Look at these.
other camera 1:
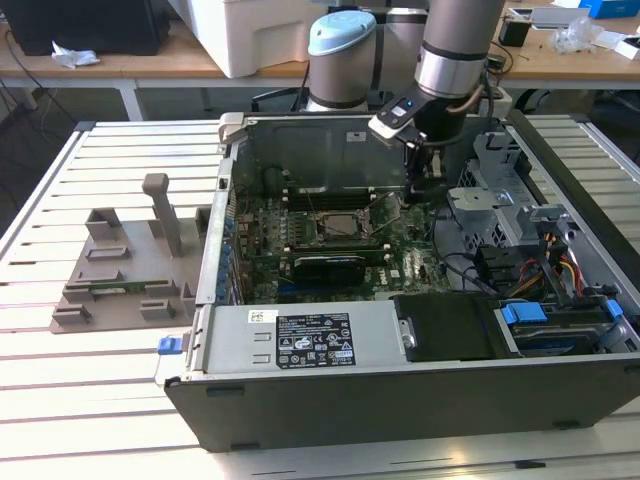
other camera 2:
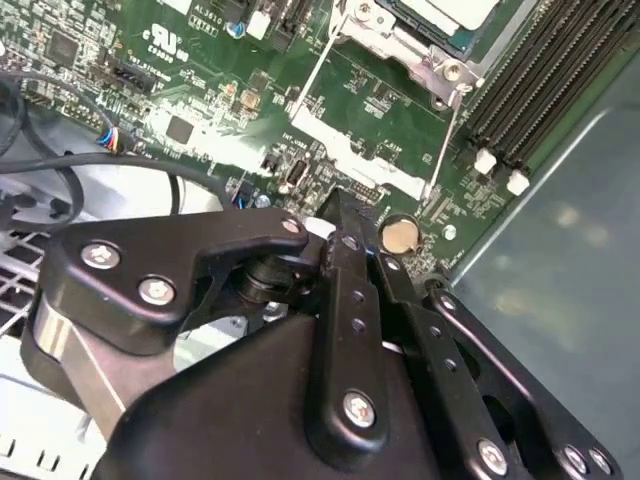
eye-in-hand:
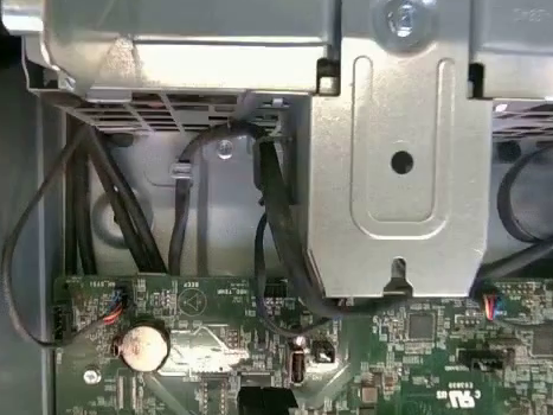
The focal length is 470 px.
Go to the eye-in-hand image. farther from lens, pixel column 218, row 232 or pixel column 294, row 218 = pixel column 218, row 232
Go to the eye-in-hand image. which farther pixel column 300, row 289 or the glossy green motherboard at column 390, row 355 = glossy green motherboard at column 390, row 355
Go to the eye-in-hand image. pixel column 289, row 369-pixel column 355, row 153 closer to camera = pixel column 355, row 153
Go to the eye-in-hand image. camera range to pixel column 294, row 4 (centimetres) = 11.8
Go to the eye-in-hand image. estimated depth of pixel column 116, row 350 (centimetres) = 19.8
